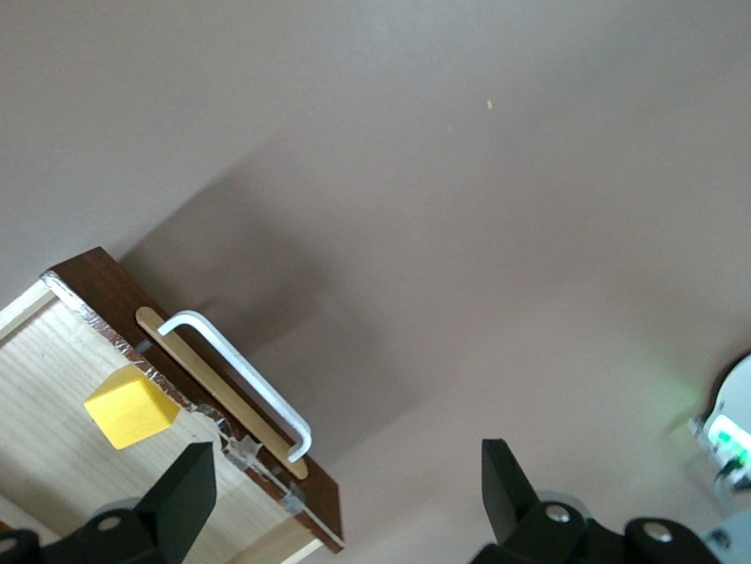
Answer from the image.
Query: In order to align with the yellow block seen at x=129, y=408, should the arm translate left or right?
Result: left
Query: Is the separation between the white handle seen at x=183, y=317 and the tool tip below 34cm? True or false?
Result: True.
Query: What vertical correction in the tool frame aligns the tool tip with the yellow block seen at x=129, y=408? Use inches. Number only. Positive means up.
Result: -2.4
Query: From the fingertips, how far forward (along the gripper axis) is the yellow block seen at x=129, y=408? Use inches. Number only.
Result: 7.3
